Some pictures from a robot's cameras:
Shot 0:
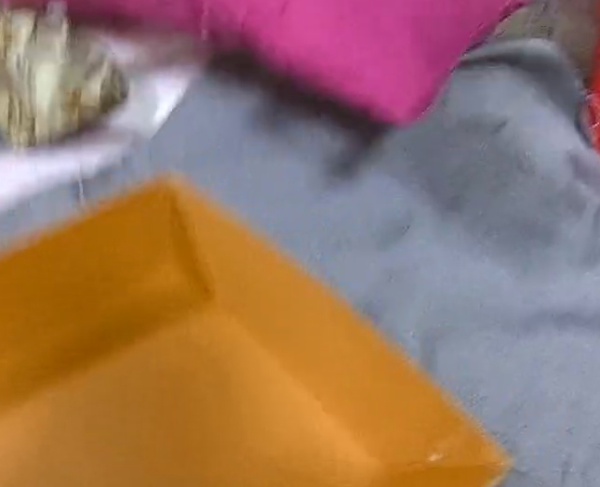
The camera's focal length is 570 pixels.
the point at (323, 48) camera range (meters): 0.308
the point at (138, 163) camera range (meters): 0.403
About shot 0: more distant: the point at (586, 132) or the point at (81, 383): point at (586, 132)
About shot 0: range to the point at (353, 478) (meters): 0.229
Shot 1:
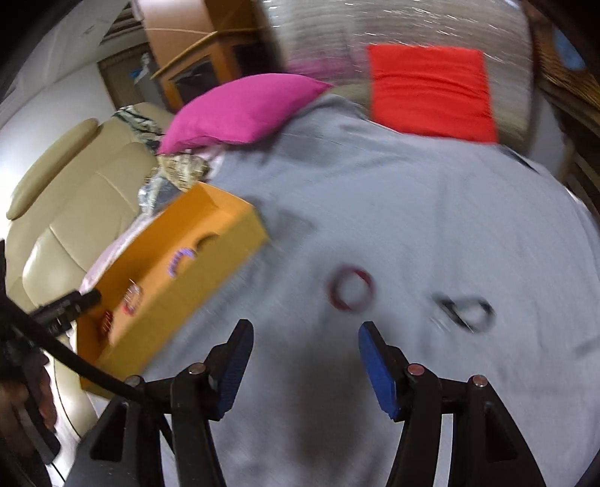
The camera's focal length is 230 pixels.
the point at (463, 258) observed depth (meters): 0.223
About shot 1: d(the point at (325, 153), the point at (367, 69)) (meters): 0.540
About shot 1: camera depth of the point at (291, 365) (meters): 0.205
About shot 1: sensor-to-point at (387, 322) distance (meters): 0.205
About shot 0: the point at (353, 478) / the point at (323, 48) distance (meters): 0.222
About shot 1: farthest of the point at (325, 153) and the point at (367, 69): point at (367, 69)
